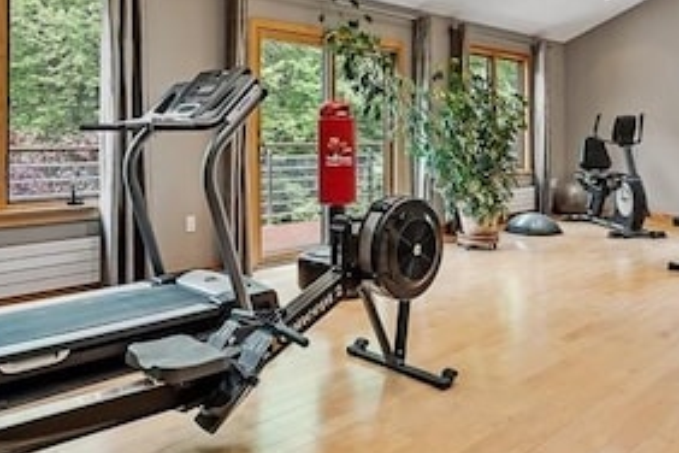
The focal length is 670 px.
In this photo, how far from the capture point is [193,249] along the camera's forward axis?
5228mm

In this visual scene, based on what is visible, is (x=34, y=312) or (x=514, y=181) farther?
(x=514, y=181)

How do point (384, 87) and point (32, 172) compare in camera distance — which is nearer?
point (32, 172)

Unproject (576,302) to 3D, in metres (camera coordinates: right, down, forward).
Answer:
(1.62, 0.49, 4.63)

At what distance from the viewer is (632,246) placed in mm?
6706

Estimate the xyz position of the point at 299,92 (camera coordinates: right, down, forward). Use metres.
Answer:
(-0.36, -1.25, 6.10)

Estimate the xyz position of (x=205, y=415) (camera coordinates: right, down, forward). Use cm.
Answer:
(-48, 67, 257)

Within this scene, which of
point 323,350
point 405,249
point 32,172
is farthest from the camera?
point 32,172

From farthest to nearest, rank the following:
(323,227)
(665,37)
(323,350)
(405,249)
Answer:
(665,37)
(323,227)
(323,350)
(405,249)

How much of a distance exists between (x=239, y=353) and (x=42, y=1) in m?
3.08

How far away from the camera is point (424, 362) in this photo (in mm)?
3476

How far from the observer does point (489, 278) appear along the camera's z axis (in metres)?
5.37

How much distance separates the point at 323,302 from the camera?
305 centimetres

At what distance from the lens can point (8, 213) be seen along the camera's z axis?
429 cm

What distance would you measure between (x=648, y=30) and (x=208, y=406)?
25.6 ft

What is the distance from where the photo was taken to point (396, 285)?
10.1 feet

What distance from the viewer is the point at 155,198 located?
16.3ft

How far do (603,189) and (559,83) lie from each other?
76.5 inches

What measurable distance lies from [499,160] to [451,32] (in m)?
1.69

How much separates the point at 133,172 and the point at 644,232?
5.82 metres

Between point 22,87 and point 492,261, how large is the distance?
402cm

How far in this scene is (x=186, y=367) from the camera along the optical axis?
2.40 meters
